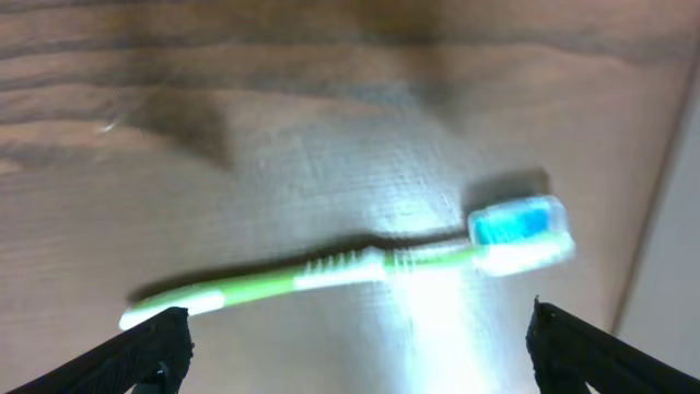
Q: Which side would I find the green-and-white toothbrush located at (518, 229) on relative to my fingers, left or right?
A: Looks like right.
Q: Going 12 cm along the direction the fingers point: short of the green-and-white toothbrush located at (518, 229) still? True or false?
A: False
